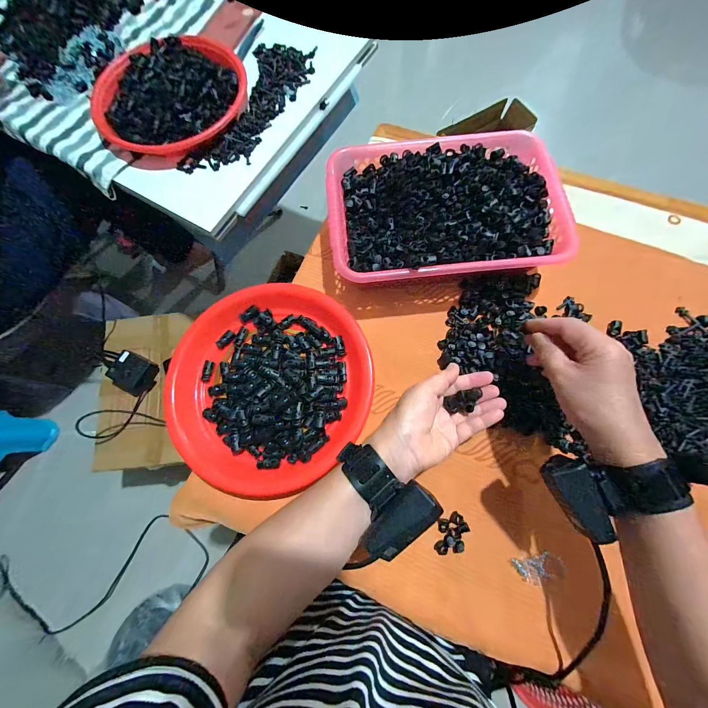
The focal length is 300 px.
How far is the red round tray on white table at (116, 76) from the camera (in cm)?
50.8
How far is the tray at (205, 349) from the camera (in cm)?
37.8
